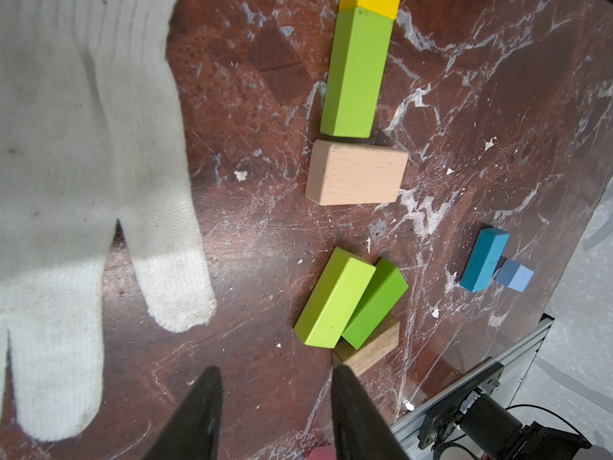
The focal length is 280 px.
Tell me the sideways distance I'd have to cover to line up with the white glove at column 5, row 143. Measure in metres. 0.081 left
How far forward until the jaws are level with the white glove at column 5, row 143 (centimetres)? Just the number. 2.3
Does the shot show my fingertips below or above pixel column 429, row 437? above
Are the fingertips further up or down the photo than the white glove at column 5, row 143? down
